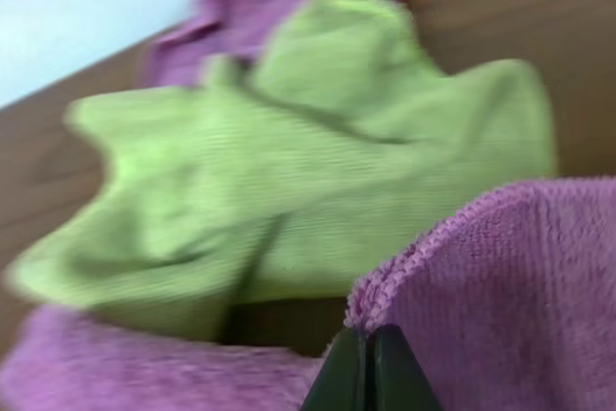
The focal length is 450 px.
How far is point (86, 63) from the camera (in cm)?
33.2
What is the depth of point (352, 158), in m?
0.17
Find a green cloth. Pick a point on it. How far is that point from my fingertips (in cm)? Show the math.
Where the fingertips would meet: pixel (363, 361), depth: about 9.5 cm
Green cloth: pixel (288, 167), depth: about 16.8 cm
Forward = object depth - fingertip depth = 16.8 - 9.5 = 7.3 cm
Right of the fingertips: about -2.9 cm
Down from the fingertips: about -4.6 cm
Distance = sqrt(forward^2 + right^2 + down^2) = sqrt(7.3^2 + (-2.9)^2 + (-4.6)^2) = 9.1 cm
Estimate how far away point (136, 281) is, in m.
0.19
